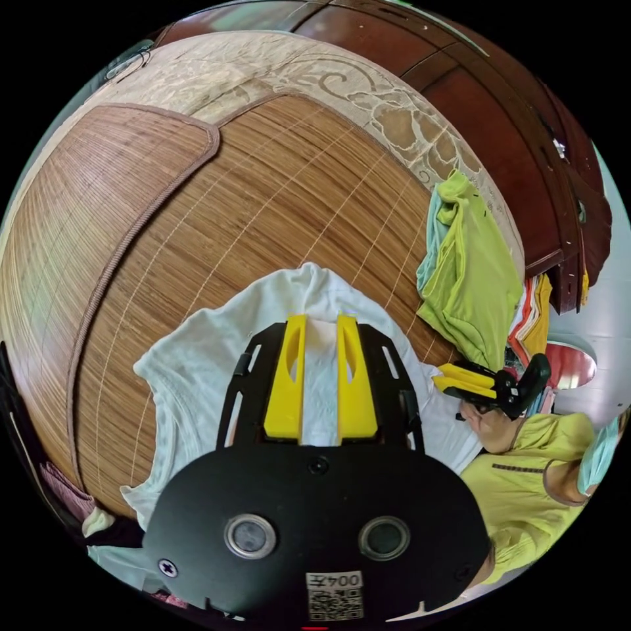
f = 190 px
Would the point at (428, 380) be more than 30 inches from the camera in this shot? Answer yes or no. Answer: No.
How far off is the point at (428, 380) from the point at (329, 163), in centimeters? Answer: It's about 40.0 centimeters.
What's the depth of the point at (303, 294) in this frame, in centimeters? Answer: Approximately 20.6 centimeters.
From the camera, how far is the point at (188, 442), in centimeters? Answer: Around 16.4 centimeters.
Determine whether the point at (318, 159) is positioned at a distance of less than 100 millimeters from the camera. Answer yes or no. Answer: No.
